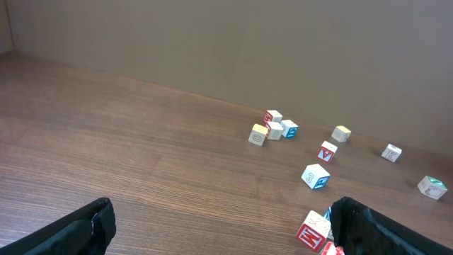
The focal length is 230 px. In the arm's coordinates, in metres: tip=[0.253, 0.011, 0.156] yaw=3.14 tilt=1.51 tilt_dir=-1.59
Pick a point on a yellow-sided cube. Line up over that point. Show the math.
Yellow-sided cube: at (260, 130)
Where the gripper would land: below the picture
Gap right in the picture ~ 0.104 m
Gap up in the picture ~ 0.339 m
Picture right, in the arm's axes = (cos(yaw), sin(yaw)) = (cos(3.14), sin(3.14)) = (-1.000, 0.002)
Picture up, in the arm's axes = (-sin(yaw), cos(yaw)) = (-0.002, -1.000)
Move = gap right * picture right + gap up * picture up = 0.104 * (-1.000, 0.002) + 0.339 * (-0.002, -1.000) = (-0.105, -0.339) m
New position = tip + move = (0.253, 0.011) + (-0.105, -0.339) = (0.148, -0.328) m
Length of the move = sqrt((-0.105)**2 + (-0.339)**2) = 0.355 m
Lined up already (within 0.02 m)? 0.355 >= 0.02, so no
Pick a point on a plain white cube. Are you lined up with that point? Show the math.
Plain white cube: at (315, 176)
Where the gripper would land: below the picture
Gap right in the picture ~ 0.192 m
Gap up in the picture ~ 0.231 m
Picture right, in the arm's axes = (cos(yaw), sin(yaw)) = (cos(3.14), sin(3.14)) = (-1.000, 0.002)
Picture up, in the arm's axes = (-sin(yaw), cos(yaw)) = (-0.002, -1.000)
Move = gap right * picture right + gap up * picture up = 0.192 * (-1.000, 0.002) + 0.231 * (-0.002, -1.000) = (-0.192, -0.231) m
New position = tip + move = (0.253, 0.011) + (-0.192, -0.231) = (0.061, -0.220) m
Length of the move = sqrt((-0.192)**2 + (-0.231)**2) = 0.300 m
Lined up (within 0.02 m)? 0.300 >= 0.02, so no
